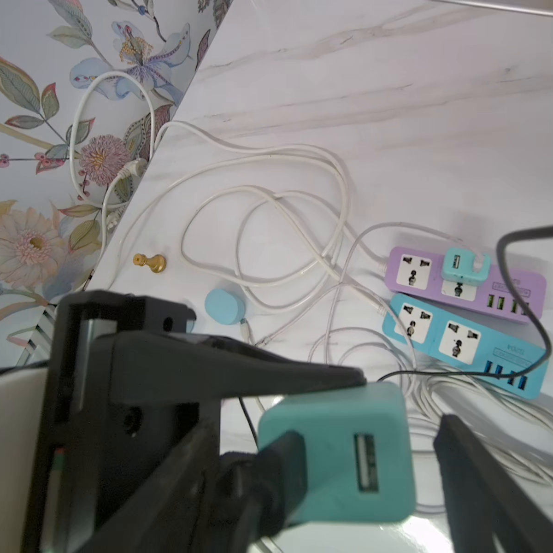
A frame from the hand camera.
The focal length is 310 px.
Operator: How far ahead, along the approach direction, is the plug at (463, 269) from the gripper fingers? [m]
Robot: 0.203
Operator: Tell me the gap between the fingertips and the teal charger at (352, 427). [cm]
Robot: 1.1
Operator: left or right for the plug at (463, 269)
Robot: right
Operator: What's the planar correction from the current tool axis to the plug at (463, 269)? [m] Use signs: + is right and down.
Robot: (0.137, 0.048)
